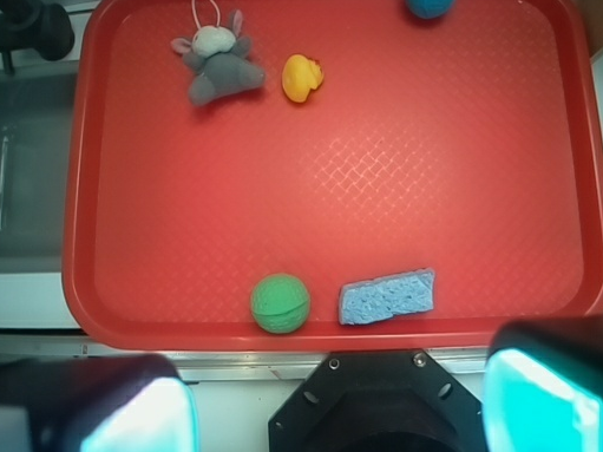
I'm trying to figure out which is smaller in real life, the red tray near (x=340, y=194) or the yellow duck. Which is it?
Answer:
The yellow duck.
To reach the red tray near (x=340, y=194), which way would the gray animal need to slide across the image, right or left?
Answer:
Right.
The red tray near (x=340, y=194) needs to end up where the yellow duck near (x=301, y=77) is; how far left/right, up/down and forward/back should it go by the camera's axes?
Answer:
2.9 cm to the left, 8.6 cm up and 1.3 cm back.
